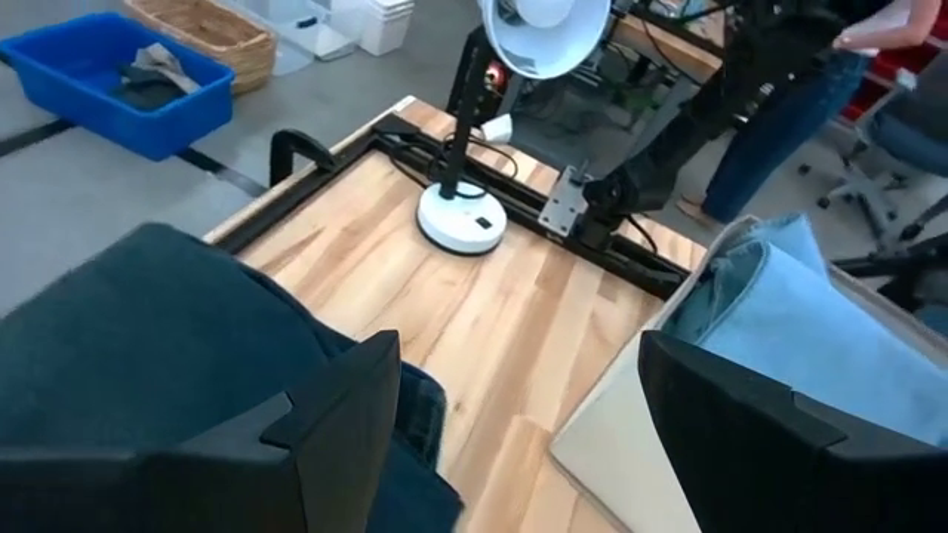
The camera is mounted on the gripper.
Query: The turquoise cloth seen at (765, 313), left of the hand or right of it?
Result: Right.
Query: how far in front of the tool tip is the turquoise cloth, along the approach
Roughly is fine. Spell it out.
Result: Twelve inches.
